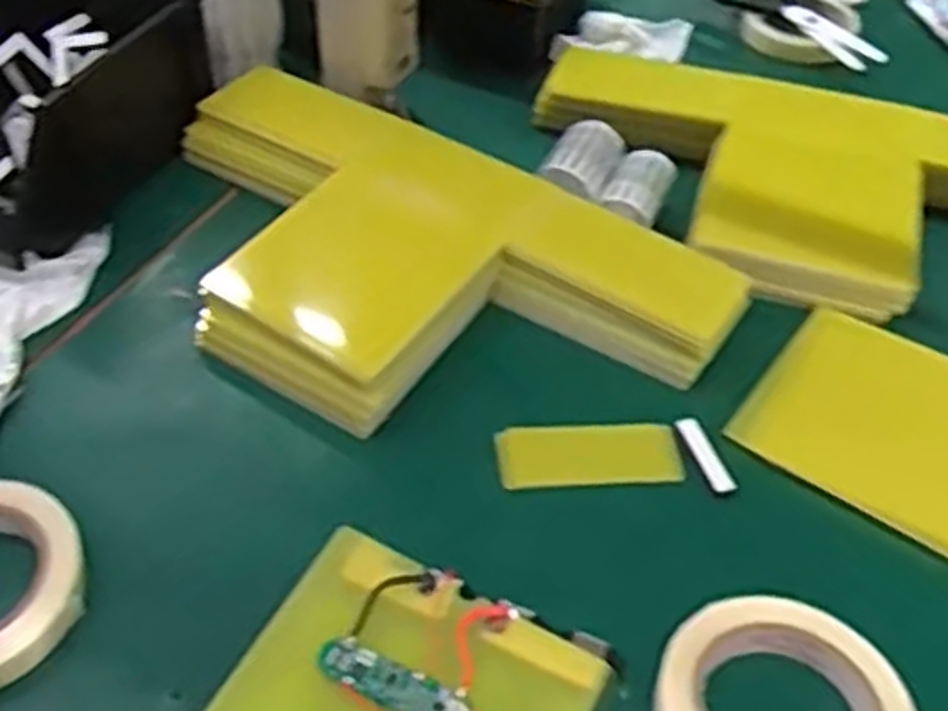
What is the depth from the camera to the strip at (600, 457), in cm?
63.0
